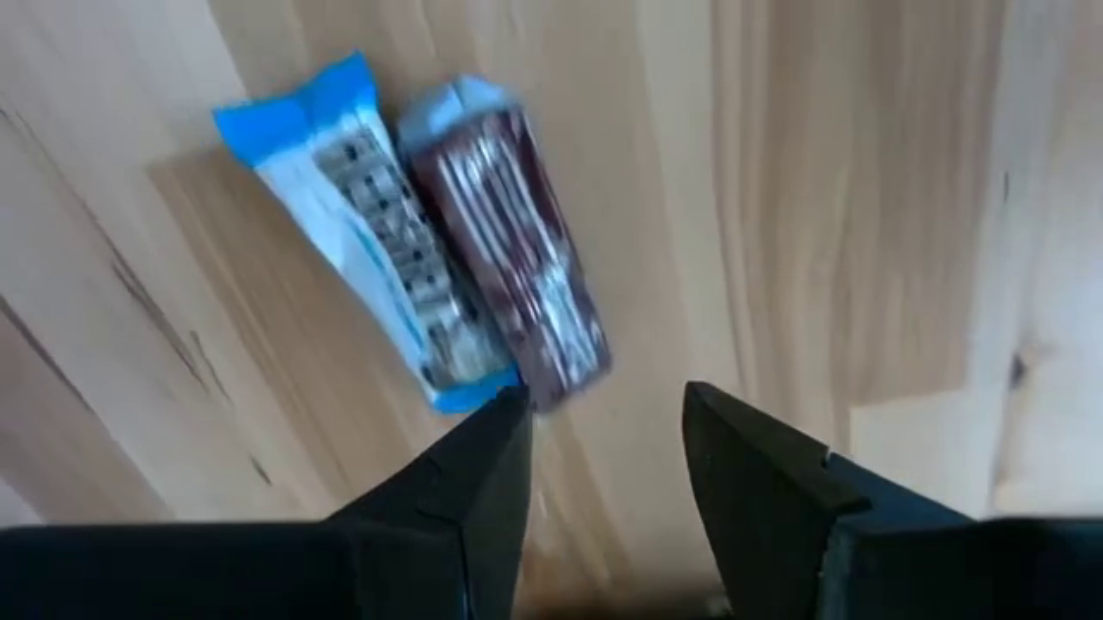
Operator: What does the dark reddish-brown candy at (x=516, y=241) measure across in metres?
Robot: 0.026
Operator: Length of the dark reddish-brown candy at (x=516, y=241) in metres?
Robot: 0.080
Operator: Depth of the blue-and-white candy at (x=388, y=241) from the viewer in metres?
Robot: 0.128
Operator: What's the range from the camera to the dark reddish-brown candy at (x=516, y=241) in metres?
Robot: 0.128
